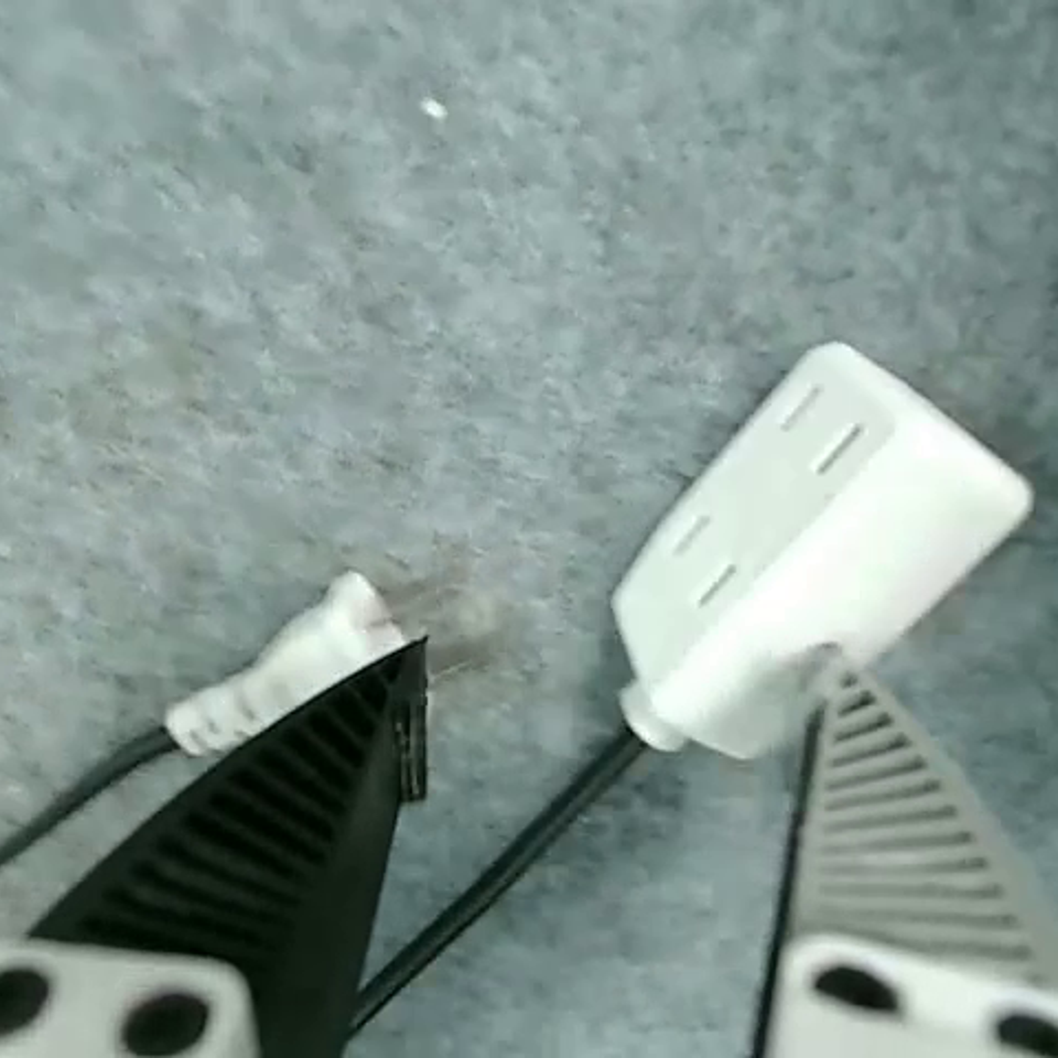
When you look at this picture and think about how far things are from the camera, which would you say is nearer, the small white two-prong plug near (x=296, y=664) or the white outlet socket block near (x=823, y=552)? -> I'd say the white outlet socket block.
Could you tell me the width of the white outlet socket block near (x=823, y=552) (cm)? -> It measures about 3.3 cm.
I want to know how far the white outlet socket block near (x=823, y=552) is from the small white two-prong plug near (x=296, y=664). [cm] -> Around 7.5 cm.
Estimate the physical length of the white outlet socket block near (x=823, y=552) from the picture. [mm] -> About 51 mm.
